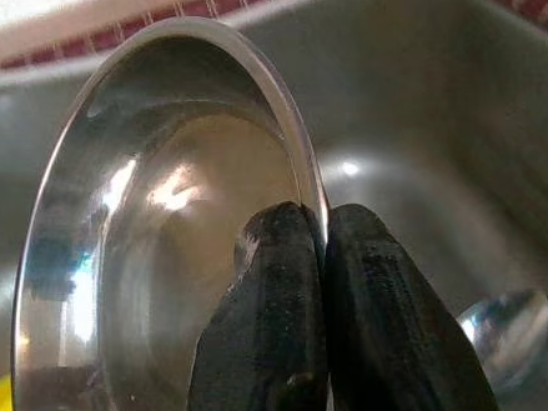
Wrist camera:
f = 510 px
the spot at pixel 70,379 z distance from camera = 0.194 m
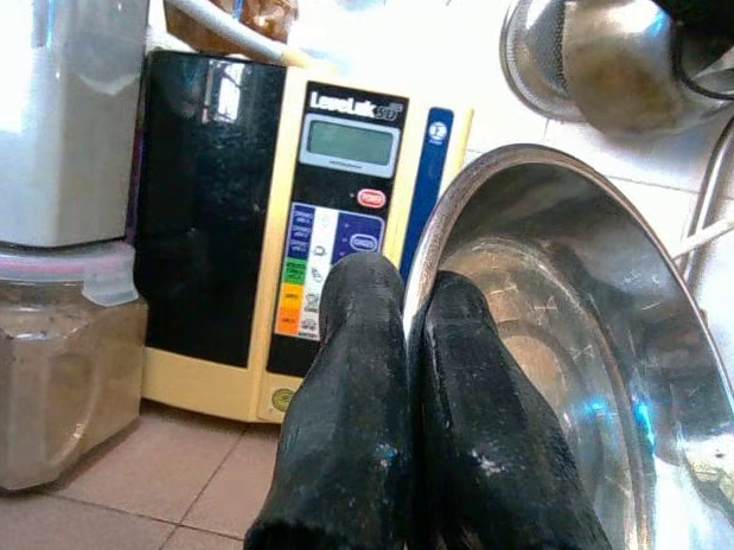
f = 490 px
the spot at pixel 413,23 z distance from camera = 0.463 m
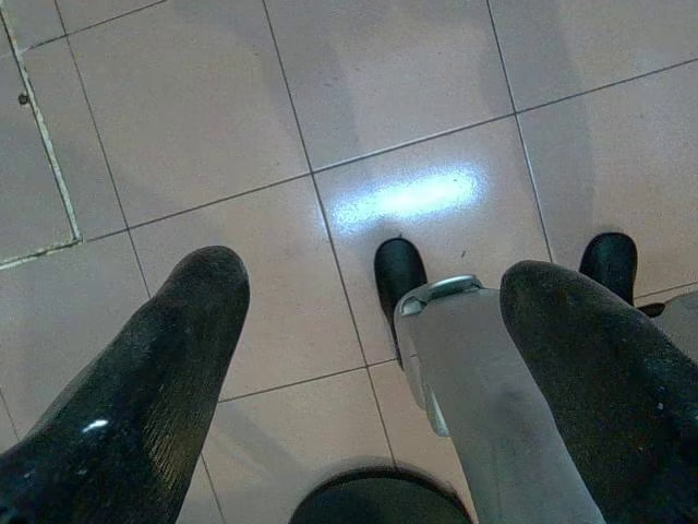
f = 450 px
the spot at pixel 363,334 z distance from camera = 0.644 m
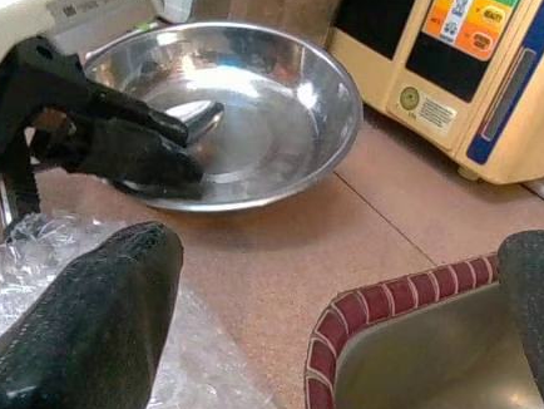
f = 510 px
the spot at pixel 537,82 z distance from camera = 0.328 m
